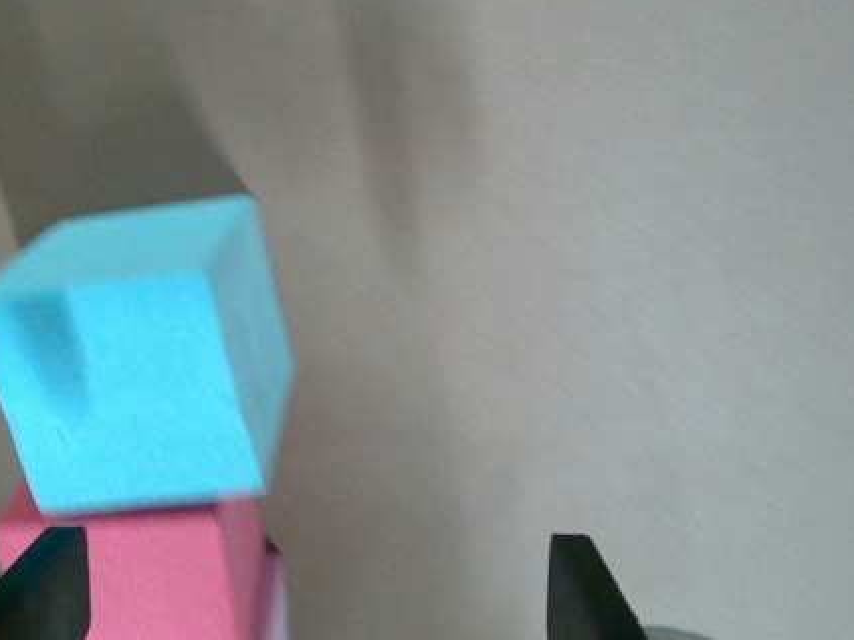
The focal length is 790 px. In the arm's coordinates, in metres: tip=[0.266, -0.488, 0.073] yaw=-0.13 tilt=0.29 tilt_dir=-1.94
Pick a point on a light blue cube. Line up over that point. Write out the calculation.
Light blue cube: pixel (132, 354)
Going straight down, the gripper lands at: (354, 378)
Offset right in the image ≈ -0.043 m
Offset up in the image ≈ 0.040 m
Image right, in the arm's axes = (cos(yaw), sin(yaw)) = (cos(-0.13), sin(-0.13)) = (0.992, -0.130)
Image up, in the arm's axes = (-sin(yaw), cos(yaw)) = (0.130, 0.992)
Move = offset right × image right + offset up × image up = -0.043 × (0.992, -0.130) + 0.040 × (0.130, 0.992) = (-0.037, 0.045) m
New position = tip + move = (0.266, -0.488) + (-0.037, 0.045) = (0.229, -0.443) m
Distance to move = √((-0.037)² + 0.045²) = 0.058 m
Lined up to begin with (within 0.02 m)? 0.058 ≥ 0.02, so no
